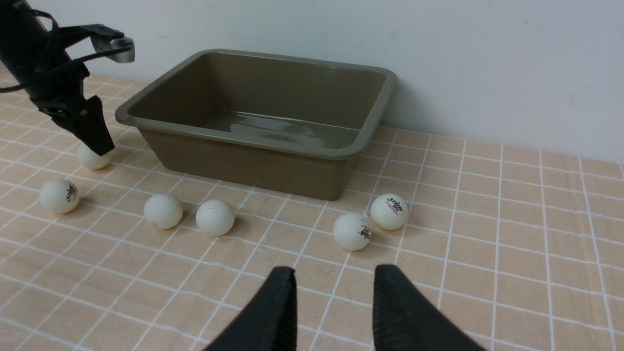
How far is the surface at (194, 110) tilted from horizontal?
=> Roughly 81°
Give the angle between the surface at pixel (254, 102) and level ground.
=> Roughly 87°
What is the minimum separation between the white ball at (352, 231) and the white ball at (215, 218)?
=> Roughly 11.1 centimeters
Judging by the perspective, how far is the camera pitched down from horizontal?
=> Roughly 36°
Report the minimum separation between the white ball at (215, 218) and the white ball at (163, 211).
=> Roughly 2.7 centimeters
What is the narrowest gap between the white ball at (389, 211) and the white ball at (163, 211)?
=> Roughly 21.0 centimeters
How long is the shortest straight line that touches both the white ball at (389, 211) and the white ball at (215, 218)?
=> Roughly 14.9 centimeters
